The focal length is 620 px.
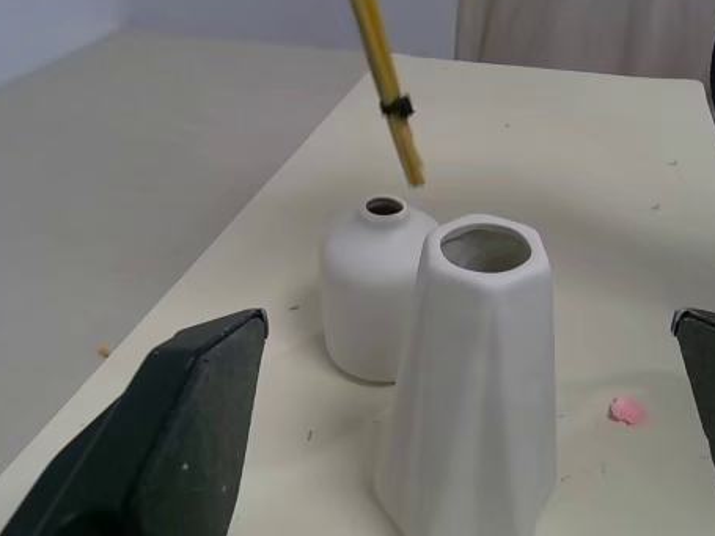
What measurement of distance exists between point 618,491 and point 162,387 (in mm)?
260

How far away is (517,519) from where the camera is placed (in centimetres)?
24.3

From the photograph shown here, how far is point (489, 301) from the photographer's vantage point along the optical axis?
0.642 ft

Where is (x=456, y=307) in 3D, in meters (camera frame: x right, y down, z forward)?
(0.032, 0.013, 0.199)

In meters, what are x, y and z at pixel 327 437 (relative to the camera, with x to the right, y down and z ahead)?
(-0.014, 0.085, 0.310)

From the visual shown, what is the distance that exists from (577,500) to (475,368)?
0.113 metres

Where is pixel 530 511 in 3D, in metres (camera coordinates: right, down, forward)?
(0.071, 0.100, 0.245)

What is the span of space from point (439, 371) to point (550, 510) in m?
0.108

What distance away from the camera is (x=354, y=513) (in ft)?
0.908

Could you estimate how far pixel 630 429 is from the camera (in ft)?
0.973

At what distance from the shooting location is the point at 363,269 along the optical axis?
11.90 inches

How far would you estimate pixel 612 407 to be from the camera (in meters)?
0.308

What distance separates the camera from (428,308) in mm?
206

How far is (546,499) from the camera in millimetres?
251

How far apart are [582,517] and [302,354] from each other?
0.174 m

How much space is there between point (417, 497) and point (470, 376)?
2.52 inches

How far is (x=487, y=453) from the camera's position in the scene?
0.225m
